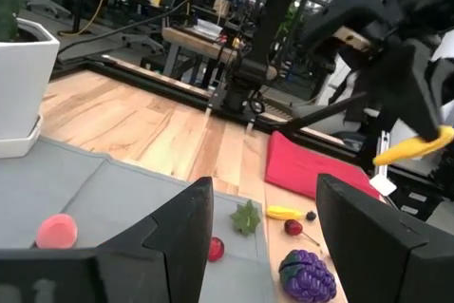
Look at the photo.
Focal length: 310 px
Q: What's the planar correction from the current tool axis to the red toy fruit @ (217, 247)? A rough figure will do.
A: 3cm left, then 17cm down
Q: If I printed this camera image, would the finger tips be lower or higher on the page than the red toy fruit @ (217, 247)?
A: higher
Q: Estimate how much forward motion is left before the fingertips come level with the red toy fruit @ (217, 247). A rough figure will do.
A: 17cm
